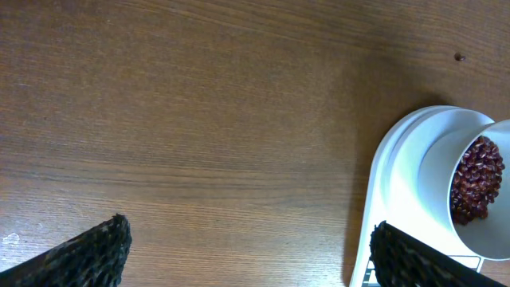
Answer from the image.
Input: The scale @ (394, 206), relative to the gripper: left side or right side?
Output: Should be right.
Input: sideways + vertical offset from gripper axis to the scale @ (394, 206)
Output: It's 13.7 cm to the right and 9.5 cm down in the gripper's frame.
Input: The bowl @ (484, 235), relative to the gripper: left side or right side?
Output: Should be right.
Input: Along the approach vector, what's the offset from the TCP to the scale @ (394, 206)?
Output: Approx. 13.0 cm.
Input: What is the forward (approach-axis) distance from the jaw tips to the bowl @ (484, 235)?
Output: Roughly 11.1 cm ahead of the tips.
